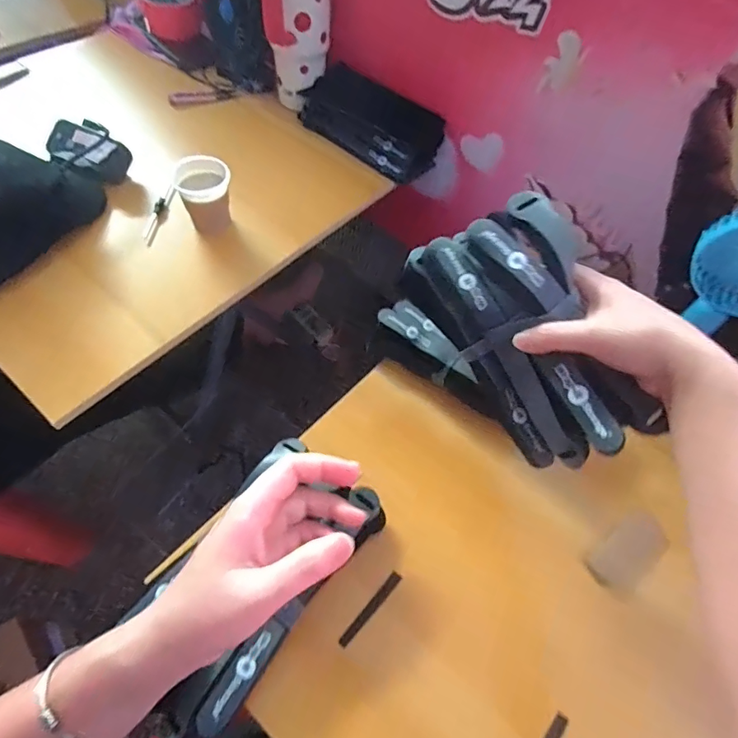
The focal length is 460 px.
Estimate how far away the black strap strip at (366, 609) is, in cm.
39.2
